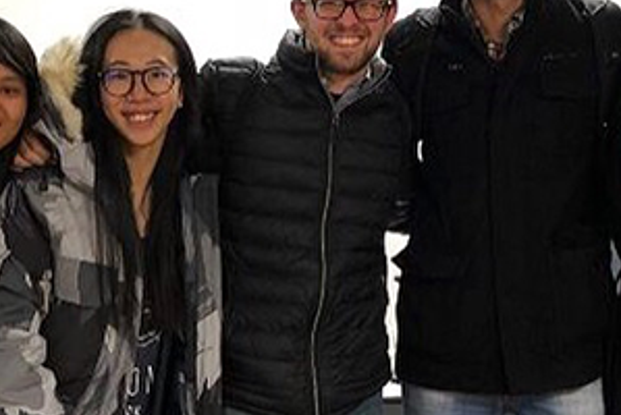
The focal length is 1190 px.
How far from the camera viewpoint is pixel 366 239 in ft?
6.72

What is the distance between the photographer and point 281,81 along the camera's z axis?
2.05 meters

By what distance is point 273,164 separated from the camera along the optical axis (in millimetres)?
2004

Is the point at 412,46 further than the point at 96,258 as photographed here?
Yes

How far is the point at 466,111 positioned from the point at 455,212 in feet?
0.59

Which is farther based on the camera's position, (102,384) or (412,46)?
(412,46)

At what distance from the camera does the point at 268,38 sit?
4472 millimetres

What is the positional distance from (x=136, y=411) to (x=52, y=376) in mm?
173

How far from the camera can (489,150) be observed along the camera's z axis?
208 centimetres

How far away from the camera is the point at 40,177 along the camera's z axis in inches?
72.8

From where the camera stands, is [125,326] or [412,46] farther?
[412,46]

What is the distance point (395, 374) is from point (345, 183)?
1.32 feet

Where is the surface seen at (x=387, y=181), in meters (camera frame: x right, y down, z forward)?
(0.13, -0.05, 2.07)

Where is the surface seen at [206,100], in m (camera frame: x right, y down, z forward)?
(-0.18, -0.19, 2.06)

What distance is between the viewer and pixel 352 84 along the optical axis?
205 cm

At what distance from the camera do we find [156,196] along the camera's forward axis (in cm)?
191

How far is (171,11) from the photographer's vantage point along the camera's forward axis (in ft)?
14.4

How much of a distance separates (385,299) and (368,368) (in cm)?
13

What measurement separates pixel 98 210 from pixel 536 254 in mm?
759

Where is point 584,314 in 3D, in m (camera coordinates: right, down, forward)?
(0.48, 0.19, 2.10)

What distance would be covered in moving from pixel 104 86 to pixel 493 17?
74 centimetres
